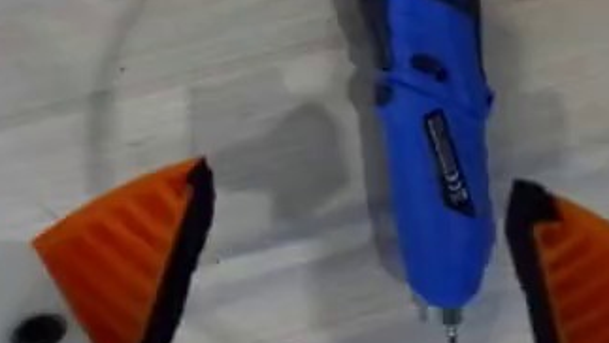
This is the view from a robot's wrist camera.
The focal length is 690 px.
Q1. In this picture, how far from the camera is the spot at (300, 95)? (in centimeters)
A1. 33.0

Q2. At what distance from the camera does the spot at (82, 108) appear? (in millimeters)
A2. 323

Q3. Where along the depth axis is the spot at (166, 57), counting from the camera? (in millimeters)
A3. 322

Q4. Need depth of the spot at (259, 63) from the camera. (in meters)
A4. 0.326

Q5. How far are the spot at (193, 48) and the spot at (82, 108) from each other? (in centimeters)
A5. 5.8

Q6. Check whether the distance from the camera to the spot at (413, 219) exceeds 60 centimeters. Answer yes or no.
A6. no

